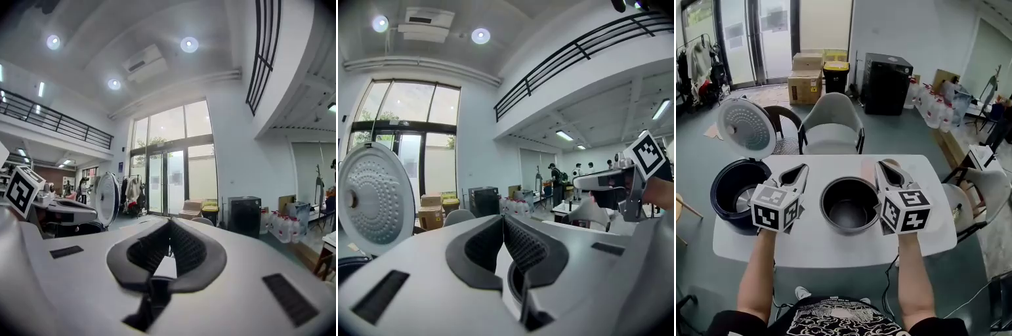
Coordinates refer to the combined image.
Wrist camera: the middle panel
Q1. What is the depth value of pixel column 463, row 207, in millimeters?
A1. roughly 3318 millimeters

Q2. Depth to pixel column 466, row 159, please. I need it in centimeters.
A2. roughly 390.4 centimeters

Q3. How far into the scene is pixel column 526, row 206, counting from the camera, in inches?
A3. roughly 149.1 inches

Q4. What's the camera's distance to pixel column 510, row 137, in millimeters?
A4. roughly 5366 millimeters

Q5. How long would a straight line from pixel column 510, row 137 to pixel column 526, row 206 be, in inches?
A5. roughly 142.4 inches

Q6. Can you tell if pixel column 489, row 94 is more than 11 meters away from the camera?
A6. no

